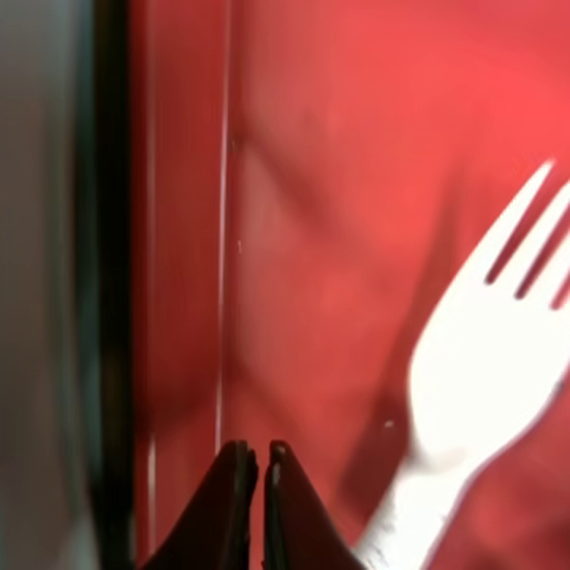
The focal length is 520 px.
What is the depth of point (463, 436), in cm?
10.4
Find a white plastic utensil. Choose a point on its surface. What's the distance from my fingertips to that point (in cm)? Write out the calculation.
Where the fingertips would meet: at (255, 468), depth ≈ 9.5 cm
White plastic utensil: at (497, 347), depth ≈ 9.9 cm
Ahead = object depth − fingertip depth = 9.9 − 9.5 = 0.4 cm
Right of the fingertips ≈ 4.7 cm
Down from the fingertips ≈ -2.2 cm
Straight-line distance = √(ahead² + right² + down²) = √(0.4² + 4.7² + (-2.2)²) = 5.2 cm
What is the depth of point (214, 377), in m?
0.118
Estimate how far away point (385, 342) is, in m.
0.106
